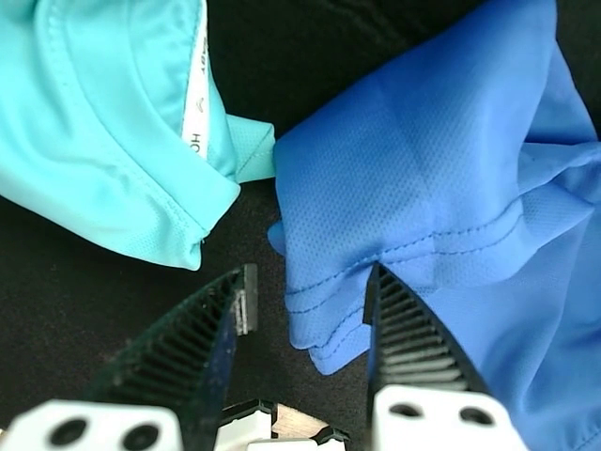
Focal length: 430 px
Question: Quick one: depth of the surface at (117, 45) in mm? A rough figure will do.
Answer: It's 140 mm away.

Question: Quick one: depth of the blue shirt at (413, 188) in mm? A rough figure will do.
Answer: It's 135 mm away.

Question: Quick one: depth of the teal shirt at (104, 141) in mm? A rough figure will do.
Answer: It's 144 mm away.

